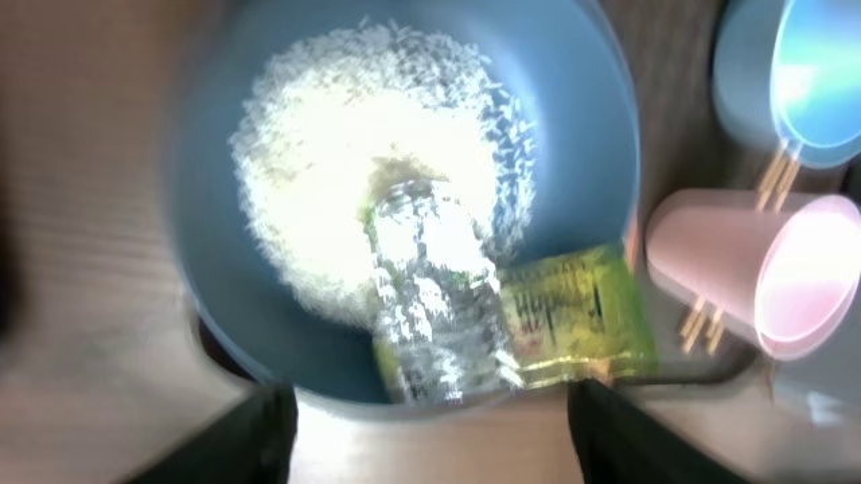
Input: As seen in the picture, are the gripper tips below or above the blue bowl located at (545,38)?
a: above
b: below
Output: b
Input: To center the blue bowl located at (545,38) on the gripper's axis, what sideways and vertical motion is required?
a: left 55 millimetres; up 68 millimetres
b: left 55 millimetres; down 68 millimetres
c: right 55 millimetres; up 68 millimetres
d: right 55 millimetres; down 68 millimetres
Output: c
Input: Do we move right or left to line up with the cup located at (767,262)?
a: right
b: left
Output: a
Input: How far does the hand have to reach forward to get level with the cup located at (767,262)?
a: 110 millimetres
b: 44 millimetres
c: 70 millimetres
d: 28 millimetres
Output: a
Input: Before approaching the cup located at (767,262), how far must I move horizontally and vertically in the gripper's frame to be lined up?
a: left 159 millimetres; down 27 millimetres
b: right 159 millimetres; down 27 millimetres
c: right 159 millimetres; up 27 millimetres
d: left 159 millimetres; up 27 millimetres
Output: b
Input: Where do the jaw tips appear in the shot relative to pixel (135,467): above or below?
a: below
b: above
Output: b
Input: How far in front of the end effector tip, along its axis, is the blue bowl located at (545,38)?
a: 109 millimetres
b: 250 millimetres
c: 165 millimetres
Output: c
